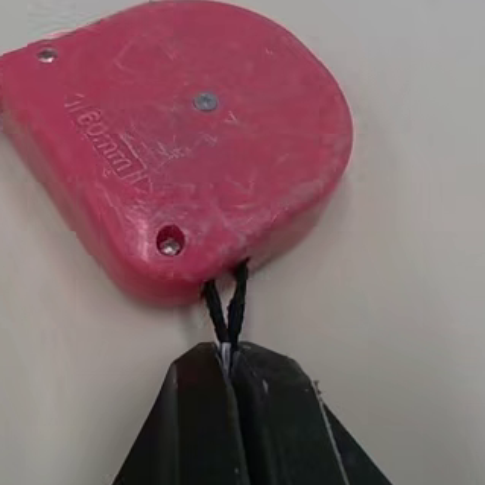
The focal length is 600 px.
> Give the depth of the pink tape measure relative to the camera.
9.9 cm.
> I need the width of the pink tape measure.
5.5 cm.
